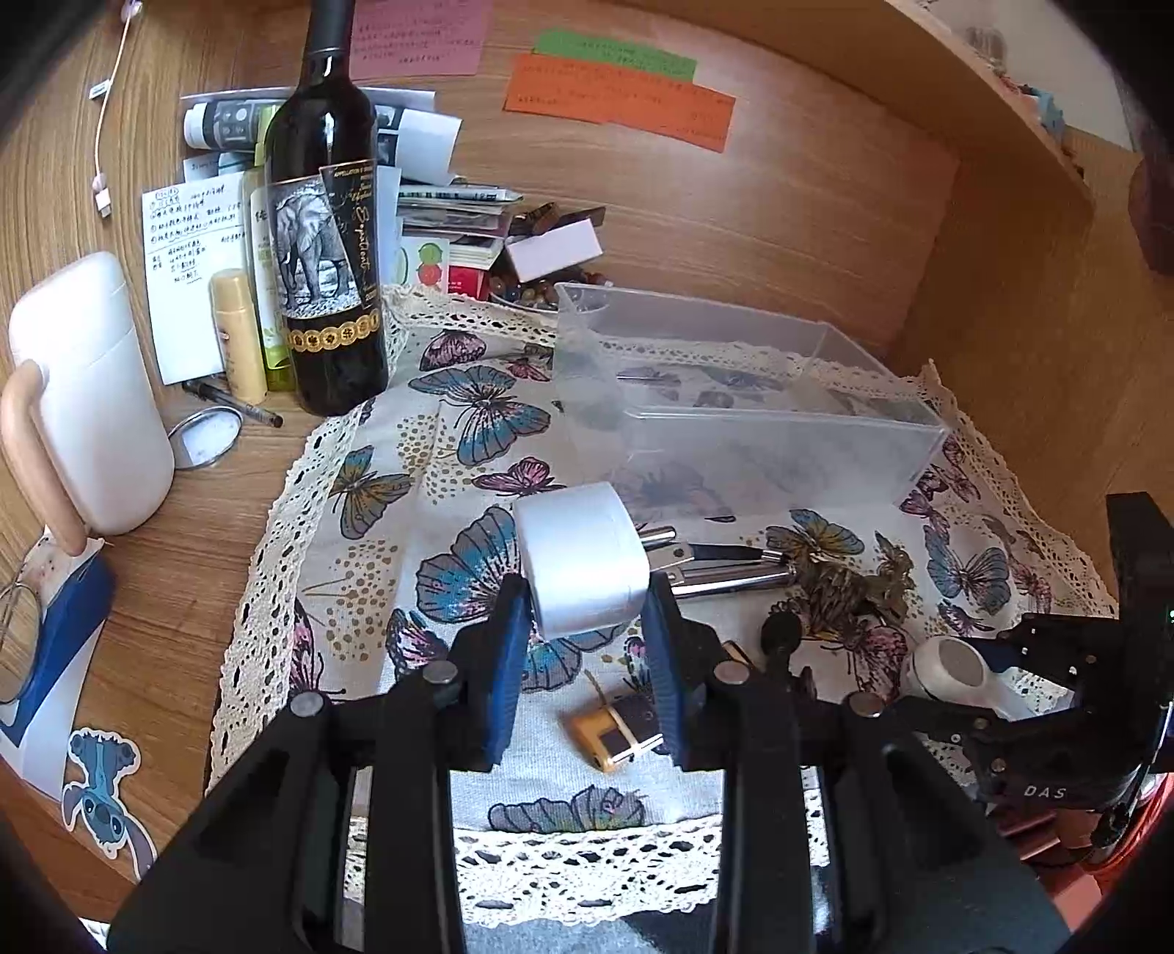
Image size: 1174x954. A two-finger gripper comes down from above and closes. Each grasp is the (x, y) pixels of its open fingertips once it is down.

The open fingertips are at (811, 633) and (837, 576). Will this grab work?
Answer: Yes

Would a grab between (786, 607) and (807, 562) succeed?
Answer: No

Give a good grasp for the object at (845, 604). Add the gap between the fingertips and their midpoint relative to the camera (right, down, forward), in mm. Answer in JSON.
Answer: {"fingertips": [[803, 551], [853, 643]], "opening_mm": 60, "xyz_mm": [122, 62, 202]}

